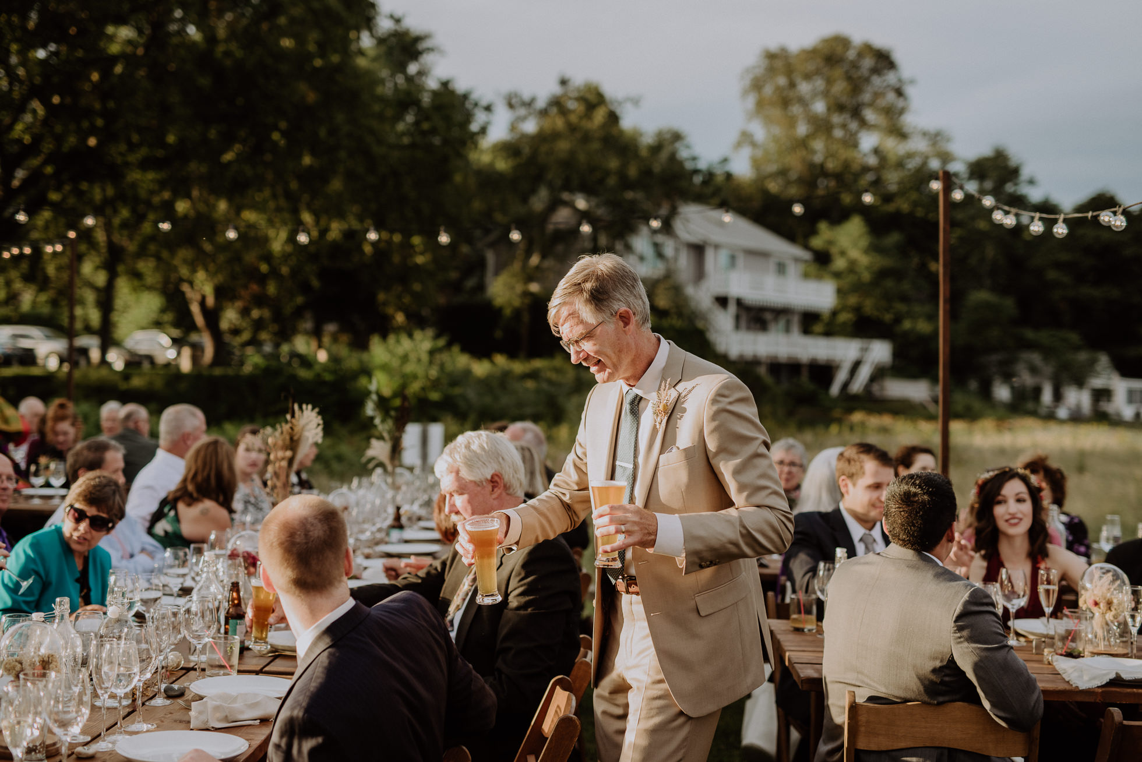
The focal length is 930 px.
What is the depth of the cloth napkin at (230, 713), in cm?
254.7
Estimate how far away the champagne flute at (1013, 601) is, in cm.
390.0
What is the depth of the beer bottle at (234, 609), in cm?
365.8
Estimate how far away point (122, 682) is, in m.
2.41
